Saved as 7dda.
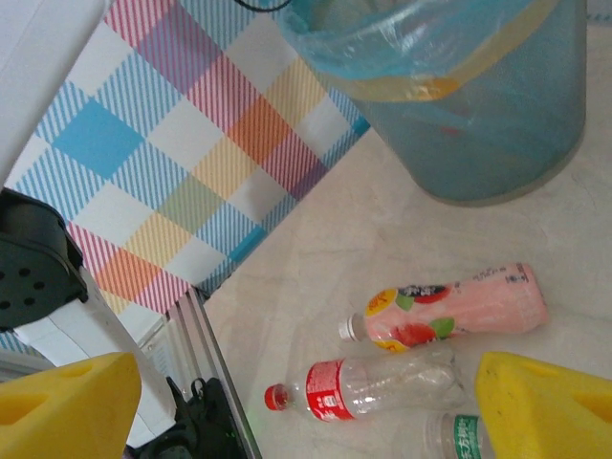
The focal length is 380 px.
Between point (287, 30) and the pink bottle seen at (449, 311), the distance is 31 cm.
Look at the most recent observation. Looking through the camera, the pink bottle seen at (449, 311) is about 36 cm away.
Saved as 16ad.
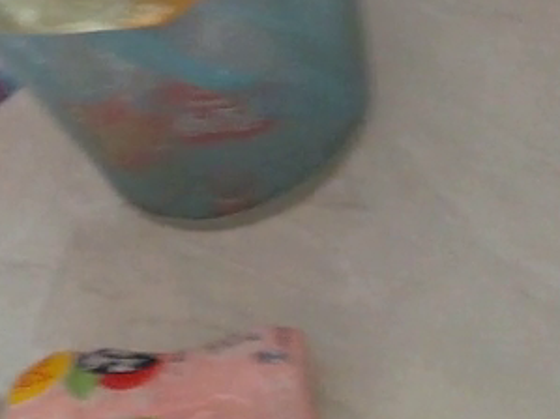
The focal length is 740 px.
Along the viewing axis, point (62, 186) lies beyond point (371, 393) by 14 cm.
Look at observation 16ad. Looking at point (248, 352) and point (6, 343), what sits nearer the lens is point (248, 352).
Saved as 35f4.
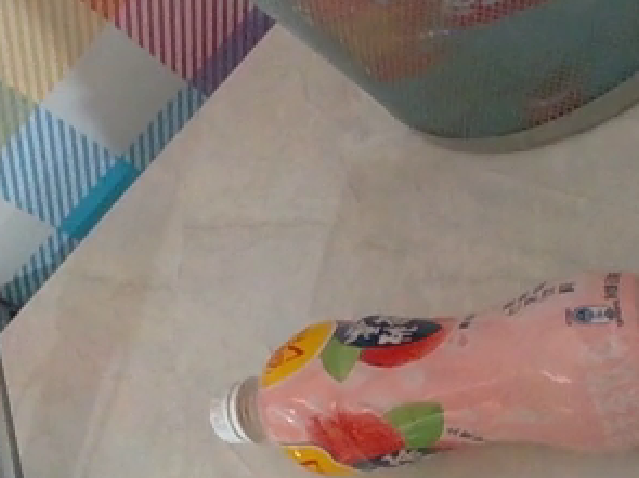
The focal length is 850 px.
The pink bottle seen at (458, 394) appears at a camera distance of 34 cm.
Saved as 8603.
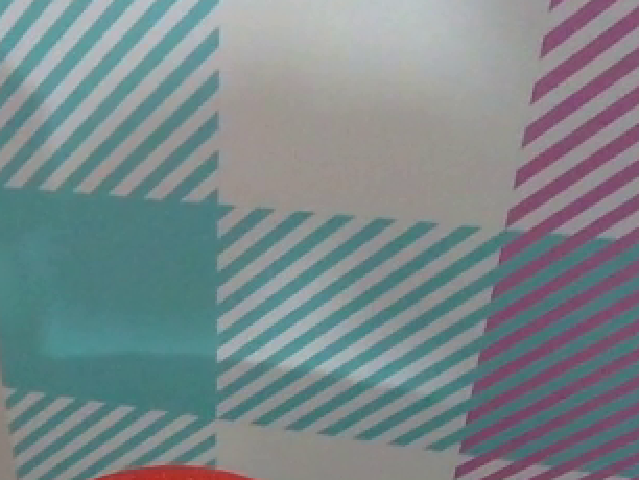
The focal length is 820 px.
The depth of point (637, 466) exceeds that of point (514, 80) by 5 cm.
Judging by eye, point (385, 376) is 29 cm from the camera.
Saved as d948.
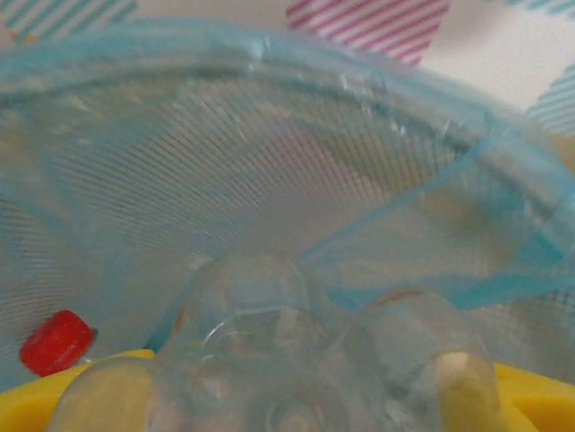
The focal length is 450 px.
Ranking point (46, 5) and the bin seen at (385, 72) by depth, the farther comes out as point (46, 5).
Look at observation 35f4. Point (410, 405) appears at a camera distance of 34 cm.
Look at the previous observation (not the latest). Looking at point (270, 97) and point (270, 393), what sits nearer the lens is point (270, 97).
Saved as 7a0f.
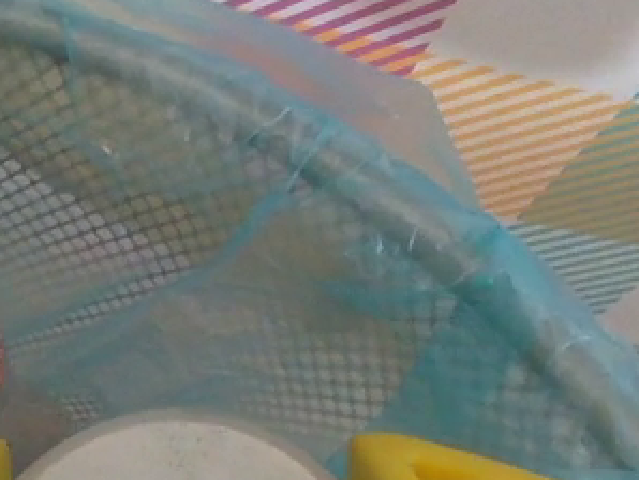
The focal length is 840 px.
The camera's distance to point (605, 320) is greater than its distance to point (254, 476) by 43 cm.
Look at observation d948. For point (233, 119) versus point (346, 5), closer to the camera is point (233, 119).
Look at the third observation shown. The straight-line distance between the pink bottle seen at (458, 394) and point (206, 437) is 20 cm.
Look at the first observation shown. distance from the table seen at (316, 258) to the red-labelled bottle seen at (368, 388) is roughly 24 cm
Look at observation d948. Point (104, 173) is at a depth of 16 cm.
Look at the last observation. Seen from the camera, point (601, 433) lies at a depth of 12 cm.
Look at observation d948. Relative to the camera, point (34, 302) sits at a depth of 19 cm.
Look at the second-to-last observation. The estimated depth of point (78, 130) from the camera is 14 cm.
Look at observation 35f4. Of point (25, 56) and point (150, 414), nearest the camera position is point (150, 414).
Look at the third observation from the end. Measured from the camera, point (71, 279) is 28 cm away.
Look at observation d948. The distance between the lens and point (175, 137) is 16 cm.
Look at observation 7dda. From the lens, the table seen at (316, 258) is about 58 cm away.
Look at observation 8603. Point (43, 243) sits 28 cm from the camera.
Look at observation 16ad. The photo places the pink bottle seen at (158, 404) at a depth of 38 cm.
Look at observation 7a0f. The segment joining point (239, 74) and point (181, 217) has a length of 3 cm.
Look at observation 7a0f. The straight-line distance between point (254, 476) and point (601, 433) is 6 cm.
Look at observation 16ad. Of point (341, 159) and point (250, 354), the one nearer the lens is point (250, 354).
